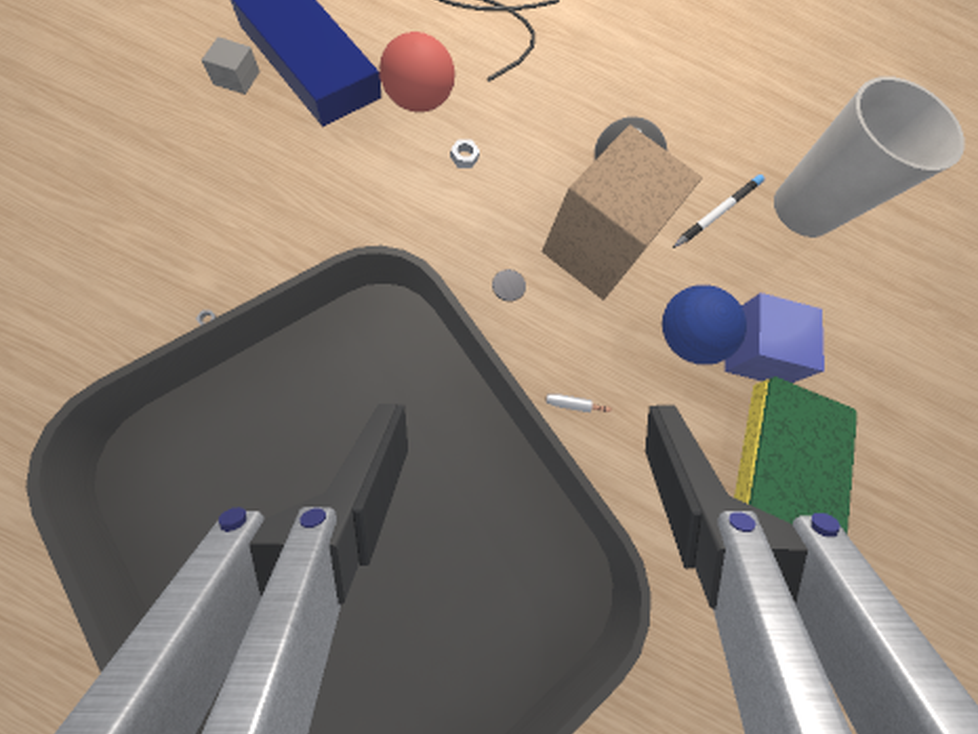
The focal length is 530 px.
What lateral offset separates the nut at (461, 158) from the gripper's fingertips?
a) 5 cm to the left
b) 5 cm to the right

a) 5 cm to the left

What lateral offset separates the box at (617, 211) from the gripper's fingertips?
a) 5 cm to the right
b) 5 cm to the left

a) 5 cm to the right

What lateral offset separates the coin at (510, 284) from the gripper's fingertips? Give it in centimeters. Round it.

1 cm to the left.

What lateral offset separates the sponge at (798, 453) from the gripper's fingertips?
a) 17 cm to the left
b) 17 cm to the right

b) 17 cm to the right

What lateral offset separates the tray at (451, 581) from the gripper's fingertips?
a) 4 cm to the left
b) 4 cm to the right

a) 4 cm to the left

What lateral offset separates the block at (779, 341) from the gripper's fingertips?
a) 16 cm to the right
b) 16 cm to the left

a) 16 cm to the right

